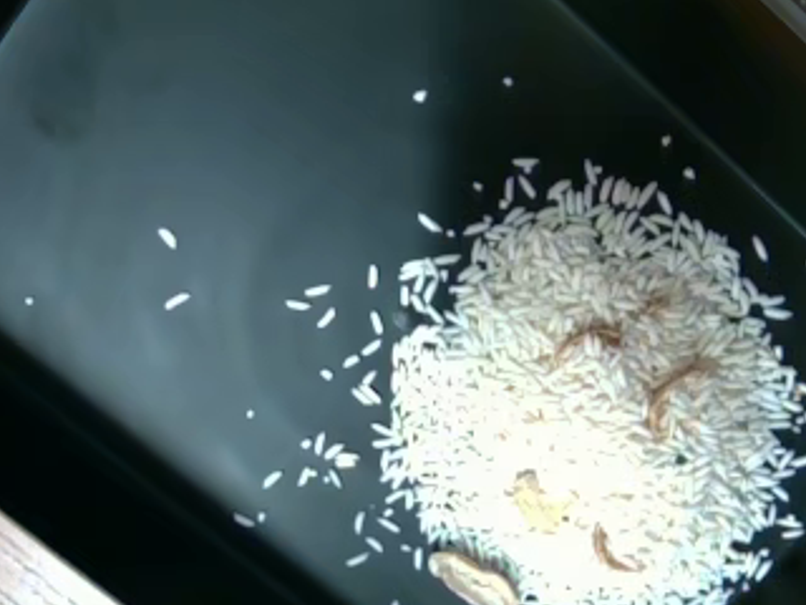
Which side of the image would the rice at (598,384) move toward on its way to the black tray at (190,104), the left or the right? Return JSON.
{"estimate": "left"}

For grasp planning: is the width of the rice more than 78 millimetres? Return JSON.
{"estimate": true}

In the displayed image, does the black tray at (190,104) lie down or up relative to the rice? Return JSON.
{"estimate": "up"}

